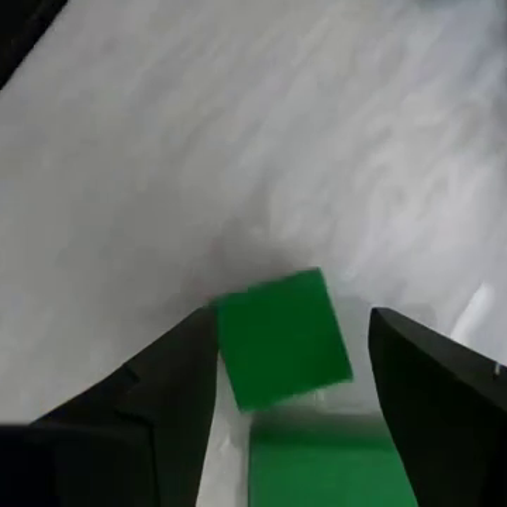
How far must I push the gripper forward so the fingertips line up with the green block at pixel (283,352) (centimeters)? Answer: 0.8
